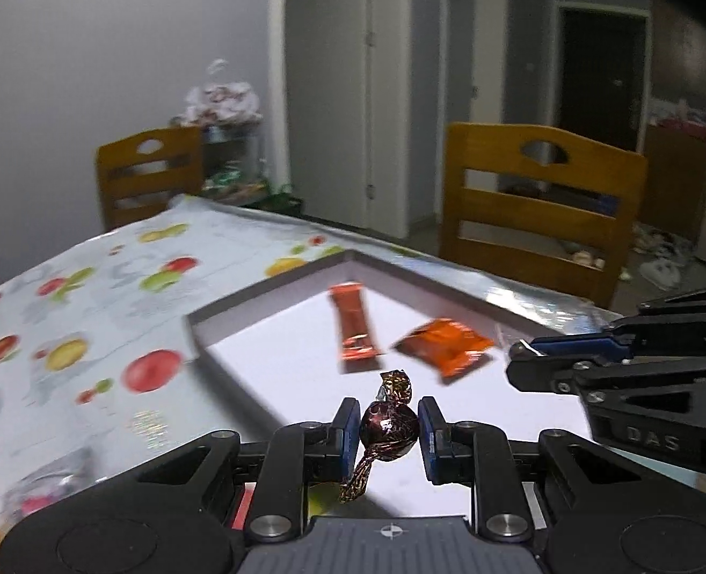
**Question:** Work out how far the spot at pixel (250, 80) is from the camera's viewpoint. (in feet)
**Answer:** ~5 feet

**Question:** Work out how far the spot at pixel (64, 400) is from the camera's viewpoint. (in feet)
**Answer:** ~1 foot

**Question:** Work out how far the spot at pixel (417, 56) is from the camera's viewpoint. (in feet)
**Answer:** ~7 feet

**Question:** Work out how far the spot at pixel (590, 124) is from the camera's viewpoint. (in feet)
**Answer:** ~11 feet

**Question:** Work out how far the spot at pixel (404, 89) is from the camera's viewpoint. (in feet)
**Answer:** ~7 feet

